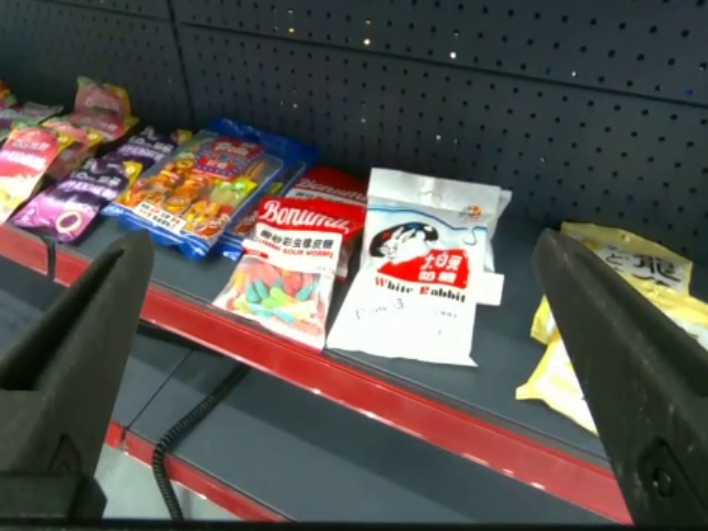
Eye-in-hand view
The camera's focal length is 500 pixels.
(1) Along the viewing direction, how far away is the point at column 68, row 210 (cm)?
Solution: roughly 59.6 cm
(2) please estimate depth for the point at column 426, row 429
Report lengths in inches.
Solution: roughly 18.4 in
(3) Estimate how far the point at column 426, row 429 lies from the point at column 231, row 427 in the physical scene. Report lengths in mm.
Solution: roughly 486 mm
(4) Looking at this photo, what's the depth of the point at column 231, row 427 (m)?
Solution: roughly 0.844 m
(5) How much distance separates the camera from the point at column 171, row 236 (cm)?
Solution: roughly 55.4 cm
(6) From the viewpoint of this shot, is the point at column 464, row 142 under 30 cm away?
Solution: no
